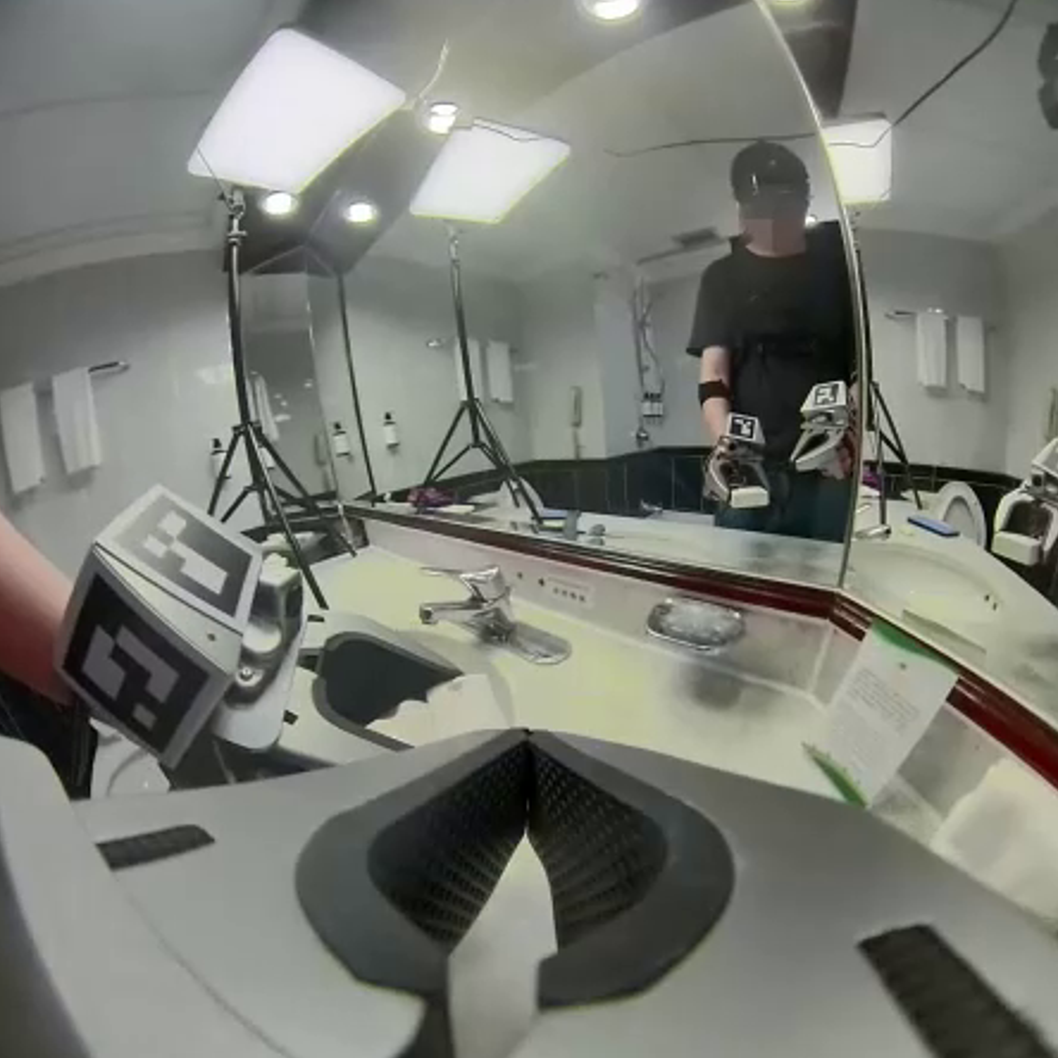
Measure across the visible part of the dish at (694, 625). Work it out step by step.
Real size ≈ 11.0 cm
Edge pixels: (646, 616), (742, 637)
Apparent size = √((742 - 646)² + (637 - 616)²) = 98 px
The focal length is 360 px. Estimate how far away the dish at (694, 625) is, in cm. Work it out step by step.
Distance from the camera = focal length × real size / apparent size = 360 × 11.0 / 98 = 40.4 cm
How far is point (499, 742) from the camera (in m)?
0.10
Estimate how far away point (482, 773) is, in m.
0.08
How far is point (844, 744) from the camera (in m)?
0.23
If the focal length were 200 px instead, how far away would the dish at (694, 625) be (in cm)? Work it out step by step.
Distance from the camera = focal length × real size / apparent size = 200 × 11.0 / 98 = 22.4 cm
